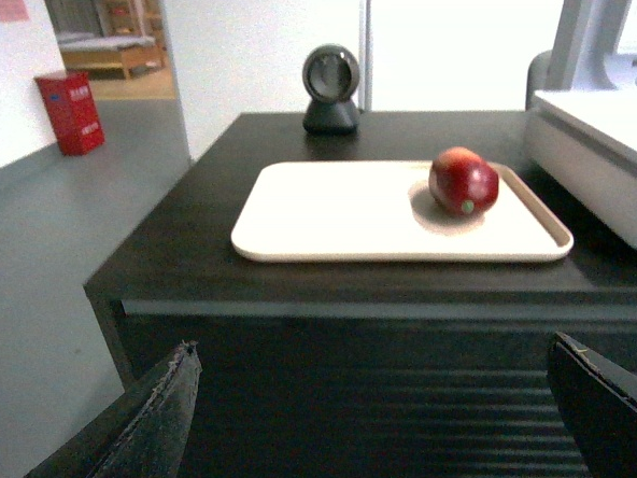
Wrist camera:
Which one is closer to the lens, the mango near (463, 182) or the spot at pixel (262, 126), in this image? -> The mango near (463, 182).
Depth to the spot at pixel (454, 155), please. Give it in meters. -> 0.443 m.
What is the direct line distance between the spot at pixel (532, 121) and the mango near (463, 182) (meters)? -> 0.209 m.
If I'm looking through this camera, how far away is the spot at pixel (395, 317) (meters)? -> 0.358 m.
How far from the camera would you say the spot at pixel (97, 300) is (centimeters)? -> 37.6 cm.
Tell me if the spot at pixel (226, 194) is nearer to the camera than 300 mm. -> No.
